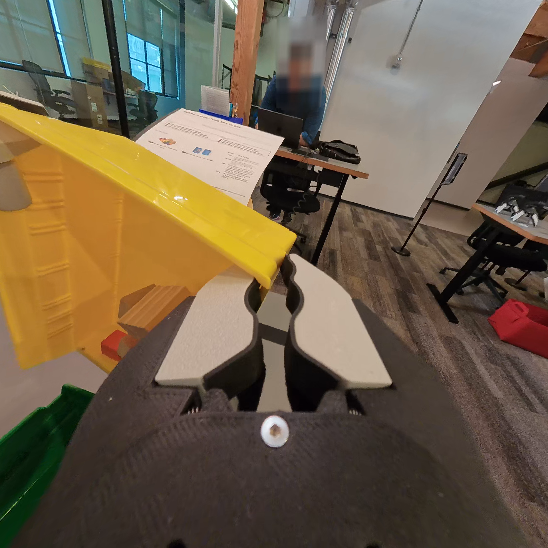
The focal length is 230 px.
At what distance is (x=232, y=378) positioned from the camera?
0.067m

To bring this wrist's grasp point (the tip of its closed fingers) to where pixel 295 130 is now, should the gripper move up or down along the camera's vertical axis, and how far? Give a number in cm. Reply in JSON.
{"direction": "up", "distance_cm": 98.3}

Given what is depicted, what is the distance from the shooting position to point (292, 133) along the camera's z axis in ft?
5.291

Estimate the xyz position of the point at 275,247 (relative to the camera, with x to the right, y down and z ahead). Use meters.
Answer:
(0.001, -0.014, 0.124)

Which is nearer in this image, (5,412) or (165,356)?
(165,356)

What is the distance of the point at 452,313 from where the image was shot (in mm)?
2053

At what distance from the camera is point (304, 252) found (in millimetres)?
2470

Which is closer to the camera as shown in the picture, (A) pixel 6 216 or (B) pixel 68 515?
(B) pixel 68 515

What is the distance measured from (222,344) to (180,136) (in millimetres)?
593

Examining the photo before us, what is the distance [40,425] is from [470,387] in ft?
6.633

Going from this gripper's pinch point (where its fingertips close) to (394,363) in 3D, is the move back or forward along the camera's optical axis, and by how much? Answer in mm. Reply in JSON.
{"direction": "back", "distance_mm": 75}

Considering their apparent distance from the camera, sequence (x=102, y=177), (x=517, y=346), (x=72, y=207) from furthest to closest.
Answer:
(x=517, y=346)
(x=72, y=207)
(x=102, y=177)

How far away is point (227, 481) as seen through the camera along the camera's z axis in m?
0.042

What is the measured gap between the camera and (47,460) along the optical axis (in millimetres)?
318

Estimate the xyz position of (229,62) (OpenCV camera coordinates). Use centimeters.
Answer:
(-67.1, -316.1, 343.4)

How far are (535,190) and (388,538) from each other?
350.9cm

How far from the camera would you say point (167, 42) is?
4211mm

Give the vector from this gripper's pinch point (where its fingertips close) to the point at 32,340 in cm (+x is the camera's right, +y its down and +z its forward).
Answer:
(-23.1, 7.3, 7.5)

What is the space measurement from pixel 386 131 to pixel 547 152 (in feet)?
13.615

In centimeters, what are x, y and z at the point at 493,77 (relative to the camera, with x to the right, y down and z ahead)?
(306.8, -274.9, 321.6)

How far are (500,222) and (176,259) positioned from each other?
2323 millimetres

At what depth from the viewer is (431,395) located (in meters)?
0.060

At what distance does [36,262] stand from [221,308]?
214 millimetres

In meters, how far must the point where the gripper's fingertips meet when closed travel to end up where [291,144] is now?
1.803

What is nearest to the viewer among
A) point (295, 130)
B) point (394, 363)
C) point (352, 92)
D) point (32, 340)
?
point (394, 363)

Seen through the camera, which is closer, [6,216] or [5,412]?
[6,216]

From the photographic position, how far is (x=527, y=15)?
287.8 centimetres
